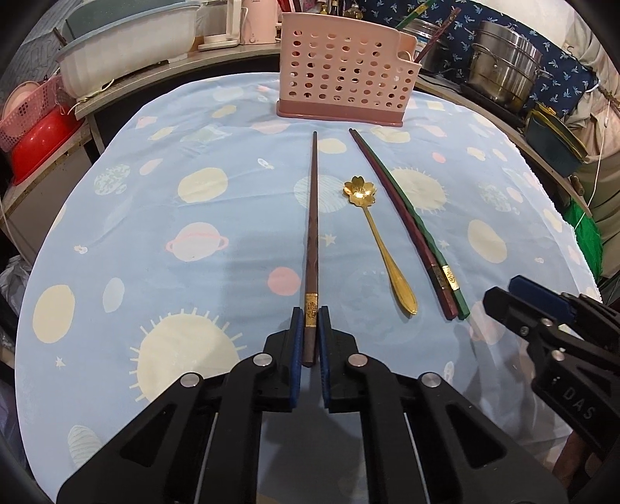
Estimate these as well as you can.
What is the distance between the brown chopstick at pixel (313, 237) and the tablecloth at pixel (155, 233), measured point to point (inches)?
4.7 in
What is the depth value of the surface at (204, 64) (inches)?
Its depth is about 15.5 in.
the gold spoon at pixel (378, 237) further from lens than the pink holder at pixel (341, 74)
no
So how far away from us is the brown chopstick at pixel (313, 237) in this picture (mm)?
Roughly 160 mm.
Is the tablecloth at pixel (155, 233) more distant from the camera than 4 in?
yes
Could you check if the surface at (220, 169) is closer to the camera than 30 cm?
yes
